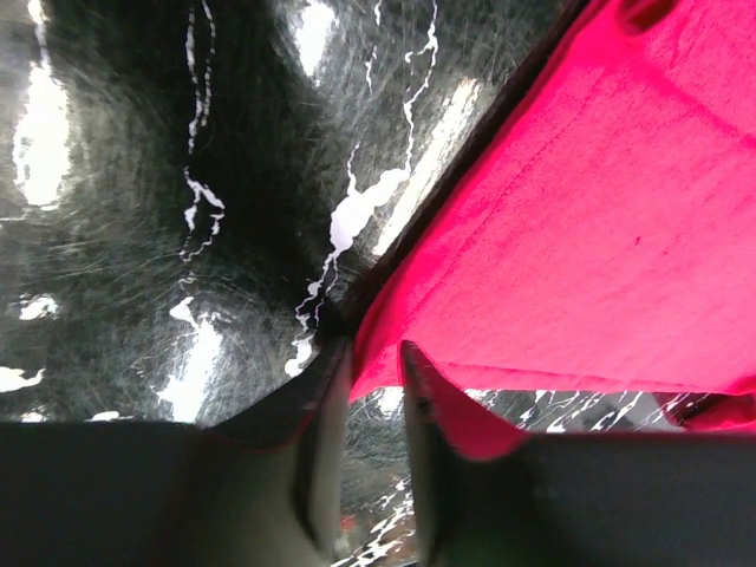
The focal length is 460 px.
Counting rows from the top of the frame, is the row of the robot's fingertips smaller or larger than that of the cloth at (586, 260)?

Larger

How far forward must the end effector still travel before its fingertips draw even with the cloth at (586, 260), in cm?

Approx. 3.6 centimetres

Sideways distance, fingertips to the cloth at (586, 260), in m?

0.078 metres to the right

